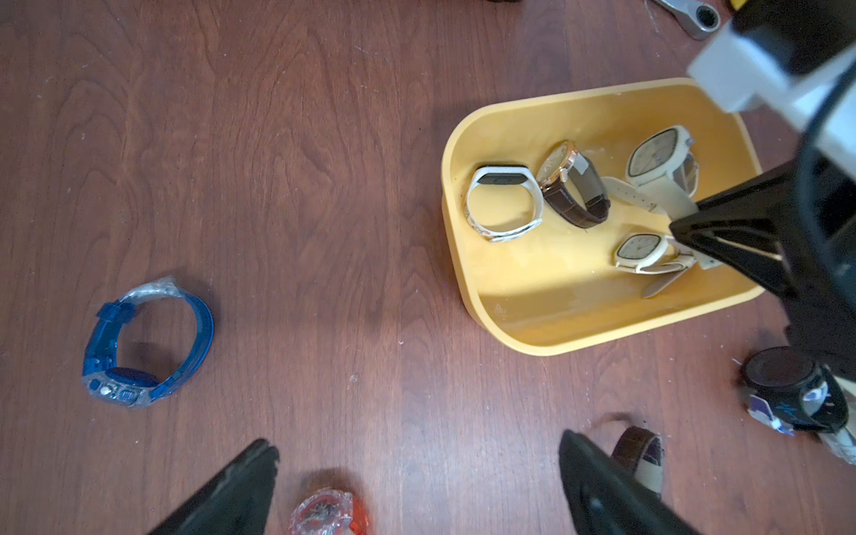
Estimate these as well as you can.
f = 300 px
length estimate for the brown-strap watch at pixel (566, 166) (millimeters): 72
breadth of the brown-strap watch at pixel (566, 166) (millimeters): 47
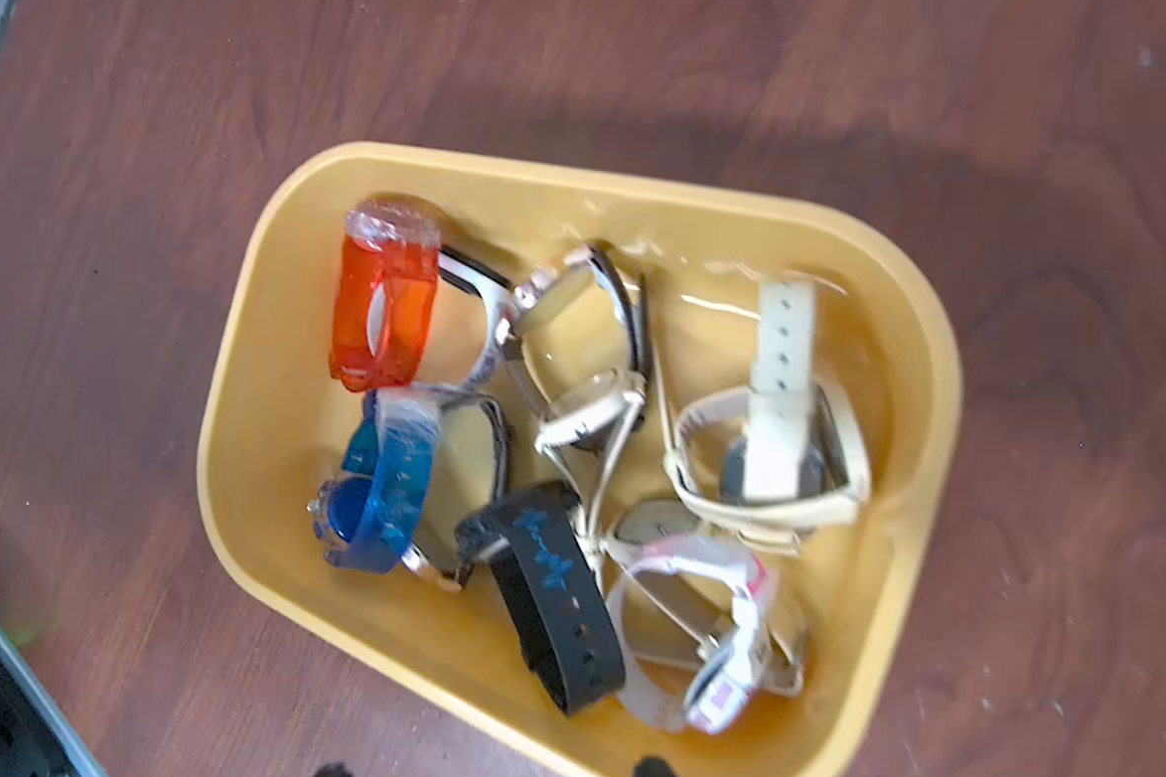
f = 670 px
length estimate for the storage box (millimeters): 246
